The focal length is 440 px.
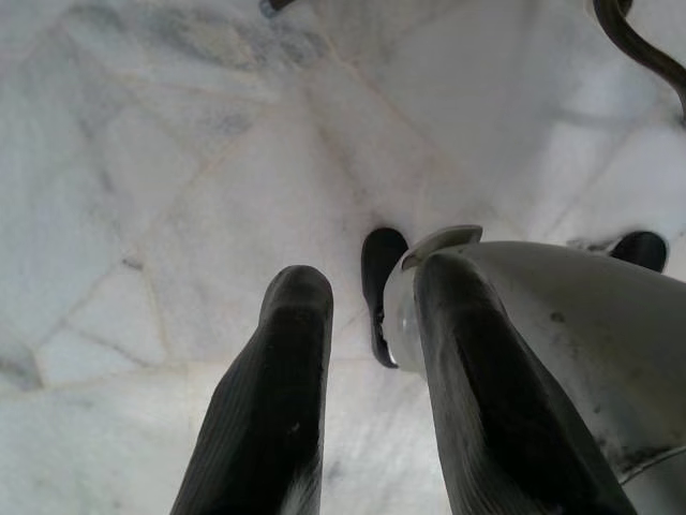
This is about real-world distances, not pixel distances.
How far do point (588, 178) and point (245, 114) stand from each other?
0.517m

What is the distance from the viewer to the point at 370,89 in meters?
0.642

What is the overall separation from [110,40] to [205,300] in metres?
0.418

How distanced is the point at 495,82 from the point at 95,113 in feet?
1.965

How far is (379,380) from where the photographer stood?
64.9 cm

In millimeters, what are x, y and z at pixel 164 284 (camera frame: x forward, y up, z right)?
(652, -43, -272)

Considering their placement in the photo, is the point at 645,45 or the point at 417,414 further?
the point at 417,414

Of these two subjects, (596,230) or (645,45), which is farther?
(596,230)

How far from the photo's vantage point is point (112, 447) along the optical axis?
66.2 centimetres

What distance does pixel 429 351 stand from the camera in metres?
0.089

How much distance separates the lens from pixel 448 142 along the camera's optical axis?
64.2cm

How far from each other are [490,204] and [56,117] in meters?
0.665

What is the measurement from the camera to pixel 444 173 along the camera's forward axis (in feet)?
2.109

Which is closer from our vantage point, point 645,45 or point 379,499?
point 645,45

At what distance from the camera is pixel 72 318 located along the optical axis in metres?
0.658

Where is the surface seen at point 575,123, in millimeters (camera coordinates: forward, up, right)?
(642, 195, 338)

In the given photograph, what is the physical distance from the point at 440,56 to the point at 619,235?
1.229ft

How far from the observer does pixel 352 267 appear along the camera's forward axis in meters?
0.645

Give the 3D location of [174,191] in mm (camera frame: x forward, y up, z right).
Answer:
(650, 96, -257)

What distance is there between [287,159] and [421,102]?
21.4 cm

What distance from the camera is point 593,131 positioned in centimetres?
64.1
